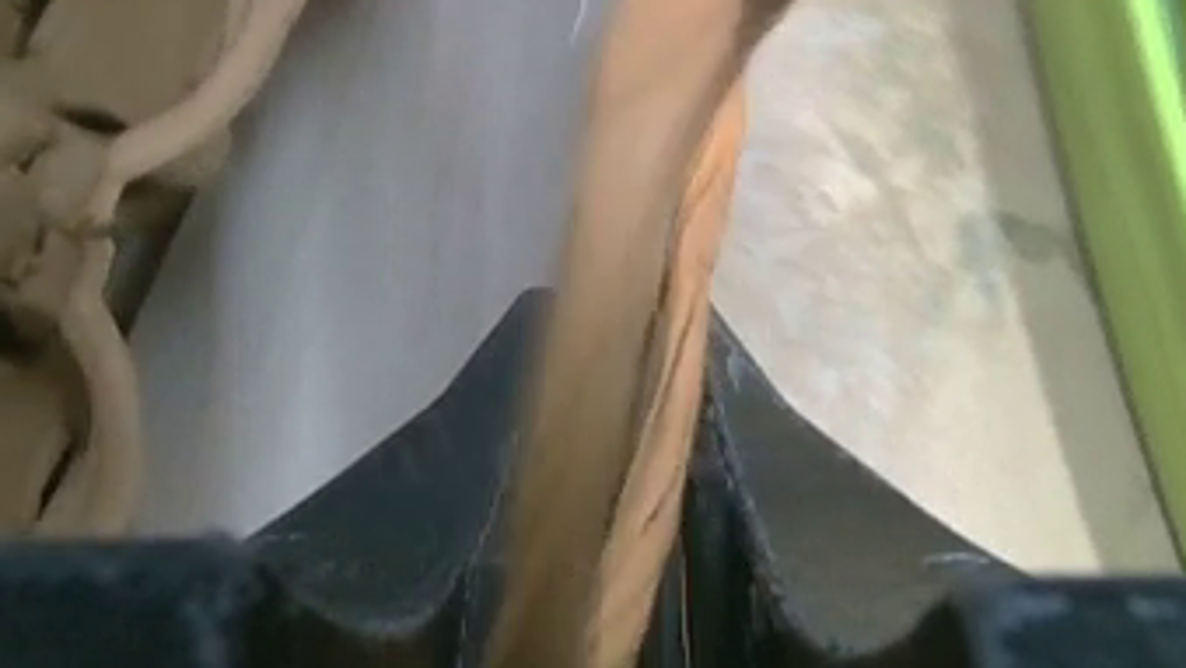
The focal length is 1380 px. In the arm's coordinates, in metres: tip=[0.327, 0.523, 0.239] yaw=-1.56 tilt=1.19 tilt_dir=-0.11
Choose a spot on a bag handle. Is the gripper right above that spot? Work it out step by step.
Bag handle: pixel (627, 208)
Where the gripper would land: (366, 460)
Error right in the image ≈ -0.019 m (measured parallel to the ground, though from here the point appears right of the landing spot)
Error up in the image ≈ -0.005 m (measured parallel to the ground, though from here the point appears above the landing spot)
Image right, in the arm's axes = (cos(yaw), sin(yaw)) = (cos(-1.56), sin(-1.56)) = (0.011, -1.000)
Image up, in the arm's axes = (-sin(yaw), cos(yaw)) = (1.000, 0.011)
Move = error right * image right + error up * image up = -0.019 * (0.011, -1.000) + (-0.005) * (1.000, 0.011) = (-0.005, 0.019) m
New position = tip + move = (0.327, 0.523) + (-0.005, 0.019) = (0.322, 0.542) m
Distance to move = sqrt((-0.005)^2 + 0.019^2) = 0.01965 m
Lined up (within 0.02 m)? 0.01965 < 0.02, so yes
